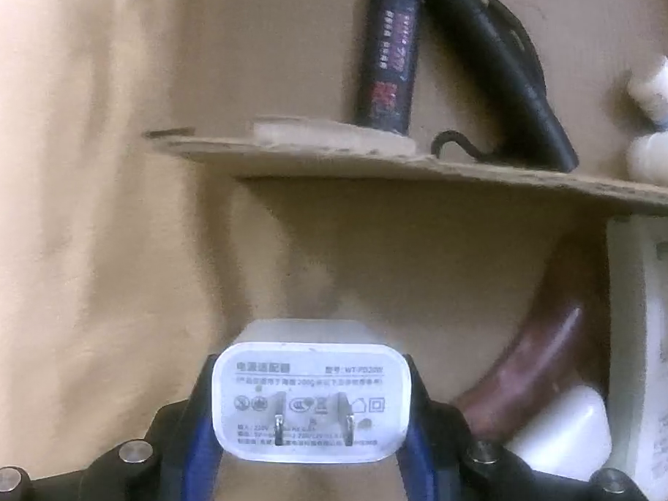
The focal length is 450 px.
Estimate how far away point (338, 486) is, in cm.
13.5
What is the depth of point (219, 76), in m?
0.153
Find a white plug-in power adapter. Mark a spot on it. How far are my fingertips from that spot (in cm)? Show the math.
Where the fingertips would meet: at (308, 367), depth ~ 13.1 cm
White plug-in power adapter: at (311, 391), depth ~ 8.6 cm
Forward = object depth - fingertip depth = 8.6 - 13.1 = -4.5 cm
Right of the fingertips ~ 0.1 cm
Down from the fingertips ~ -0.7 cm
Distance = sqrt(forward**2 + right**2 + down**2) = sqrt((-4.5)**2 + 0.1**2 + (-0.7)**2) = 4.6 cm
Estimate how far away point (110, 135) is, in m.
0.150
